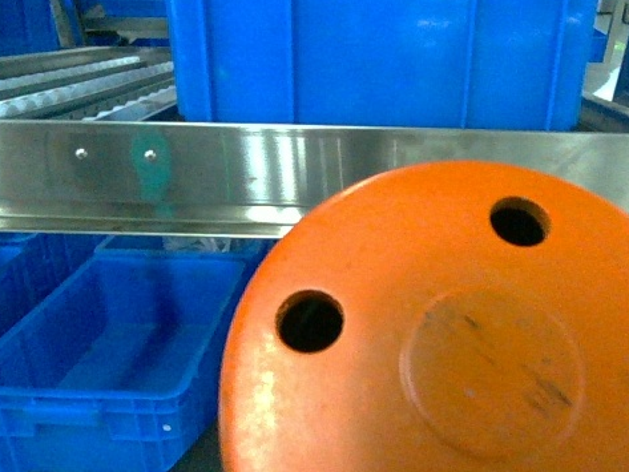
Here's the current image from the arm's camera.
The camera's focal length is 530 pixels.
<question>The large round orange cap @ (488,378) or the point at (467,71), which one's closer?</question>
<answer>The large round orange cap @ (488,378)</answer>
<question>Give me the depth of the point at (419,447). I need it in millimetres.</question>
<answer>68 millimetres</answer>
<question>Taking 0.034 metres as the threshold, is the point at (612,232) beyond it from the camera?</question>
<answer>Yes</answer>
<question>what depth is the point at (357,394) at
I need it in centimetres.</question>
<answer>7.2 centimetres</answer>
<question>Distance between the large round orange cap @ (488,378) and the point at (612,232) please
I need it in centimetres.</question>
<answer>3.1 centimetres</answer>
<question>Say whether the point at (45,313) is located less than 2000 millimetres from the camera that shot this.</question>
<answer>Yes</answer>
